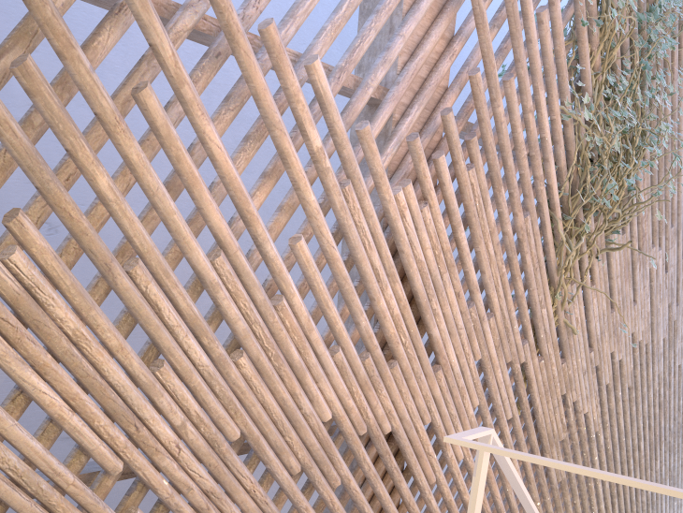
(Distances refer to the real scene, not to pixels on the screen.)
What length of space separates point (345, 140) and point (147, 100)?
54 cm

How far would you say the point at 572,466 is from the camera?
100 cm

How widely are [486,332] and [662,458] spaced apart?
2981mm

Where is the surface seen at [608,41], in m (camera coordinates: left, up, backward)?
(-0.87, 0.63, -3.04)

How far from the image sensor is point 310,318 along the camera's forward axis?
1789mm

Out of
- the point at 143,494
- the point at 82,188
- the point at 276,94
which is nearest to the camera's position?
the point at 143,494

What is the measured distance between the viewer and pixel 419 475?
227cm

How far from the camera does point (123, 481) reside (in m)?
3.26

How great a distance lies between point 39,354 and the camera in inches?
48.3

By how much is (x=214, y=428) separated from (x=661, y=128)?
7.30 ft

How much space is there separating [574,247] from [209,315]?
1.66 meters

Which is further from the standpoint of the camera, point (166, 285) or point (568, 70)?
point (568, 70)

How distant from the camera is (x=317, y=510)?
77.2 inches

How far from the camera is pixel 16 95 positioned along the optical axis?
2994mm

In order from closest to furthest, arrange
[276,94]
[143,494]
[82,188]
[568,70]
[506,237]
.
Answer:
[143,494] < [276,94] < [506,237] < [568,70] < [82,188]

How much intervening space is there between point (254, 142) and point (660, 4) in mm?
2164

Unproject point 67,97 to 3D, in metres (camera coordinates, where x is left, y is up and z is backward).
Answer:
(0.42, 0.22, -1.37)

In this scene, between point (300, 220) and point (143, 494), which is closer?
point (143, 494)

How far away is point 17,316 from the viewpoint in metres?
1.27

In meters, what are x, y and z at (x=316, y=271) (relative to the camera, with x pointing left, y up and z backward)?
(0.05, -0.03, -1.80)

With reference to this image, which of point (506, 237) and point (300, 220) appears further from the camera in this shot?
point (300, 220)

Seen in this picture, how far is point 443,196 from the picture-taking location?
227cm

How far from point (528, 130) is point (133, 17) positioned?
145 centimetres
